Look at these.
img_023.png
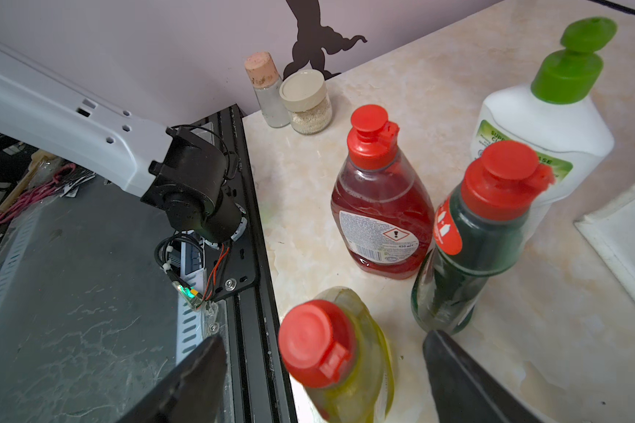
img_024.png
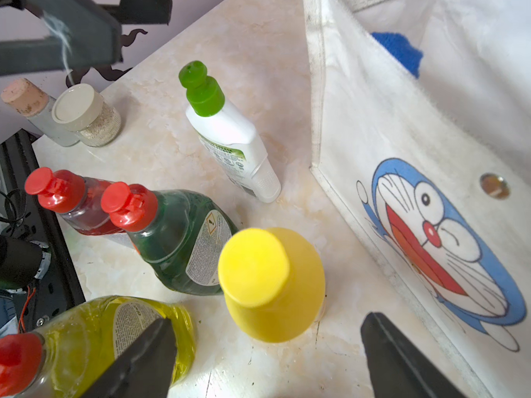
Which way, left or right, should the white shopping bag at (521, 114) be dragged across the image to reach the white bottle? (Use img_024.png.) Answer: left
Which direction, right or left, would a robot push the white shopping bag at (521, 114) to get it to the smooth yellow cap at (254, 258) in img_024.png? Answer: left
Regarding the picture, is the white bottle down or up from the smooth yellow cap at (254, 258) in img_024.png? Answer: up
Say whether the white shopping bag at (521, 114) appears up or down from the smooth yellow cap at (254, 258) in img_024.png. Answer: up
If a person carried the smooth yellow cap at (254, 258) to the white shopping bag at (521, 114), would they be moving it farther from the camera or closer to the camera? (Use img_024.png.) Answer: farther
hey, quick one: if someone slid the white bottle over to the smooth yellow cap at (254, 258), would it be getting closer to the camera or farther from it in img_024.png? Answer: closer
